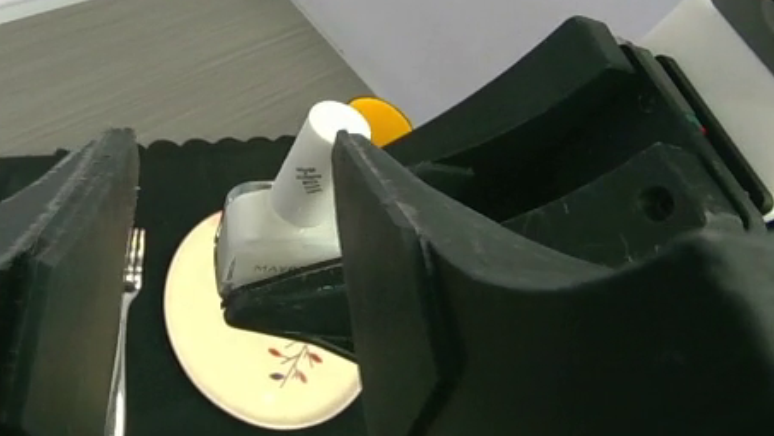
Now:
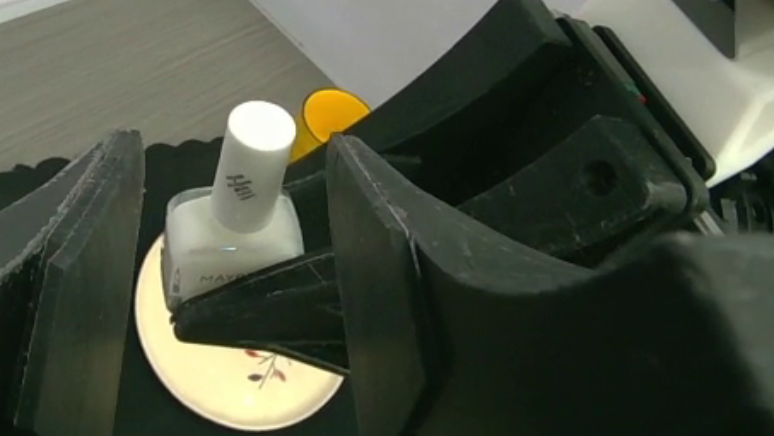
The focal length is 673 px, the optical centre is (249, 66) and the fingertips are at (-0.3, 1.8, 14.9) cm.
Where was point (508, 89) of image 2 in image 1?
[564, 114]
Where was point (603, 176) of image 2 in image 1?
[660, 202]
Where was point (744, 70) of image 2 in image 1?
out of view
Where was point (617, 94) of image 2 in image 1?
[677, 124]
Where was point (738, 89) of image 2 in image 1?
out of view
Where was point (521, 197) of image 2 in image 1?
[575, 216]
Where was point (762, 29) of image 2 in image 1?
out of view
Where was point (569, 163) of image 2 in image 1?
[626, 187]
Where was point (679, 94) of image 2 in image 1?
[740, 128]
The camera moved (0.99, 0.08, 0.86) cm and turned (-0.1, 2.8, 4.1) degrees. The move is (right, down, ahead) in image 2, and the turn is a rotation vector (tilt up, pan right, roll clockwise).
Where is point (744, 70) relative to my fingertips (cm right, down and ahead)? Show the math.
In image 1: out of view, so can't triangulate
Estimated depth ≈ 14.6 cm
Right of the camera ≈ 10.9 cm
Down from the camera ≈ 0.1 cm
Offset = (right, down, depth) - fingertips = (10.9, 0.1, 14.6) - (-0.3, 1.8, 14.9) = (11.2, -1.7, -0.3) cm
If I closed now, would that point be between the fingertips? no
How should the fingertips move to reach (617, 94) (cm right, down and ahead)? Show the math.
In image 1: (677, 124)
Lens distortion: small, but the parallax is too slight for a reliable depth
Estimated depth ≈ 15.8 cm
Right of the camera = (x - centre x) * depth / focal length = (617 - 249) * 15.8 / 673 = 8.6 cm
Down from the camera = (y - centre y) * depth / focal length = (94 - 66) * 15.8 / 673 = 0.7 cm
Offset = (right, down, depth) - fingertips = (8.6, 0.7, 15.8) - (-0.3, 1.8, 14.9) = (8.9, -1.1, 0.9) cm
If I closed now, would that point be between the fingertips? no
